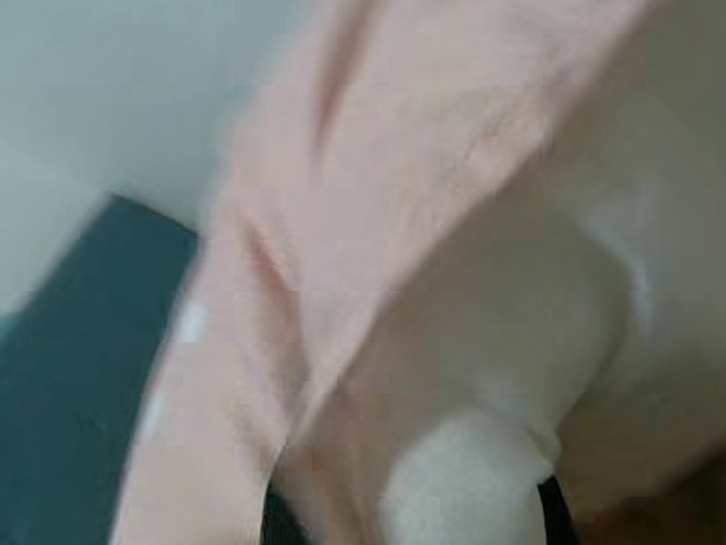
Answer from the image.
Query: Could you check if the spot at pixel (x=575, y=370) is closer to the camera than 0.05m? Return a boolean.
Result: False
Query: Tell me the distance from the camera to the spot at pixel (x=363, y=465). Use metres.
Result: The camera is 0.064m from the spot at pixel (x=363, y=465).
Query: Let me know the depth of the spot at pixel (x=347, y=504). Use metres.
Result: 0.063m, roughly.
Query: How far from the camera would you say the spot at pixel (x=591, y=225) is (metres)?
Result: Somewhere near 0.078m.
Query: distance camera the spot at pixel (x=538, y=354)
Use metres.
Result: The spot at pixel (x=538, y=354) sits about 0.072m away.
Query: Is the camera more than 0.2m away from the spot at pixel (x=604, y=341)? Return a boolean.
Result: False
